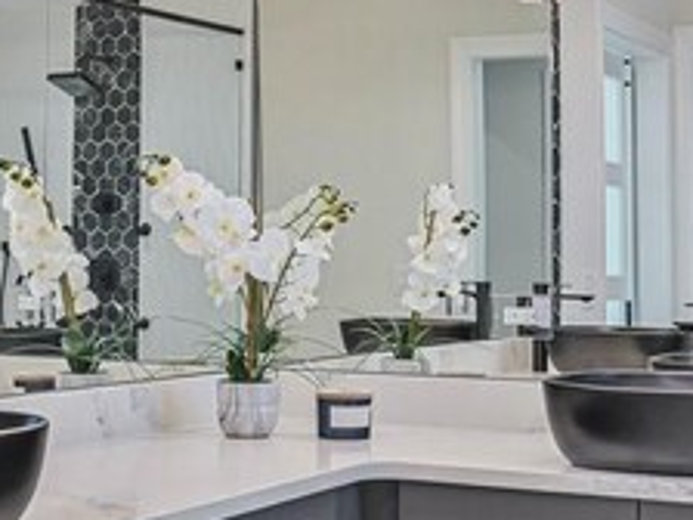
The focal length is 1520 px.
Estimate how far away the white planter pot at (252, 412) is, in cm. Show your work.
Edges: (216, 409), (279, 409)
Actual size ≈ 13.0 cm
Size in the image = 279 - 216 = 63 px
Distance = focal length · actual size / size in the image = 1520 · 13.0 / 63 = 313.7 cm
